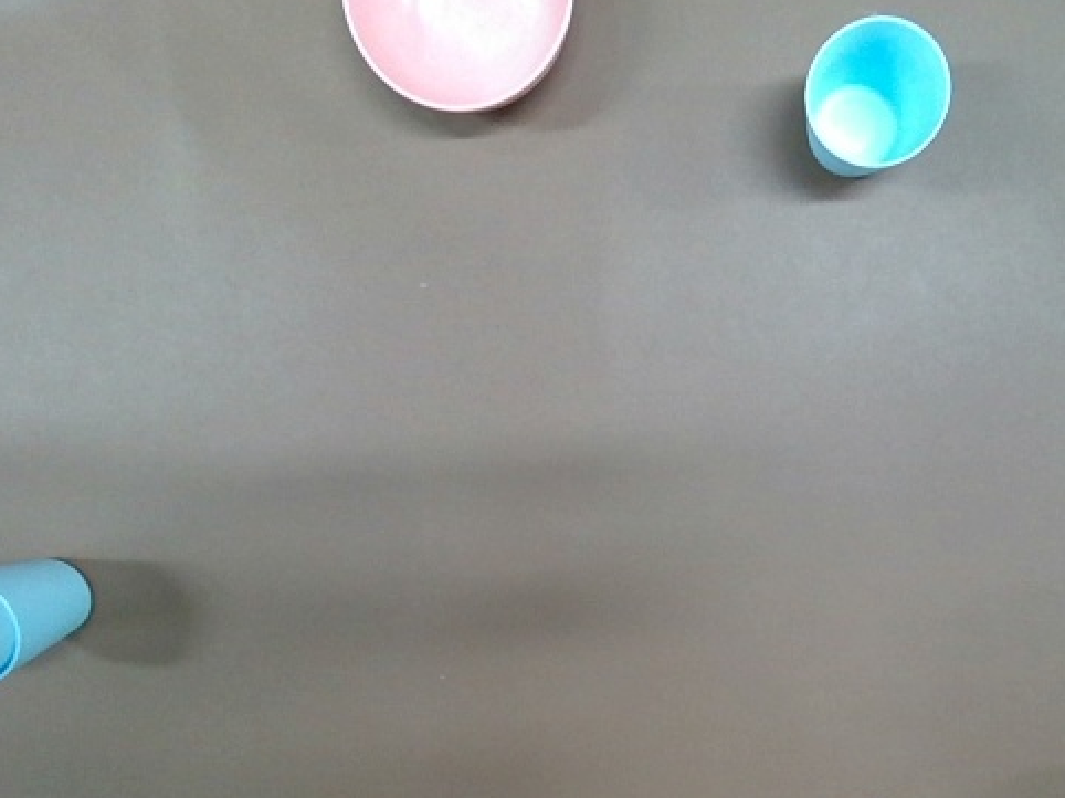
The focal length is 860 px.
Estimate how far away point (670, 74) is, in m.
0.538
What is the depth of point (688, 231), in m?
0.555
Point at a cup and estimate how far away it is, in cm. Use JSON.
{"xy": [878, 80], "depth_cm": 52.0}
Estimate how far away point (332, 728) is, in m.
0.632
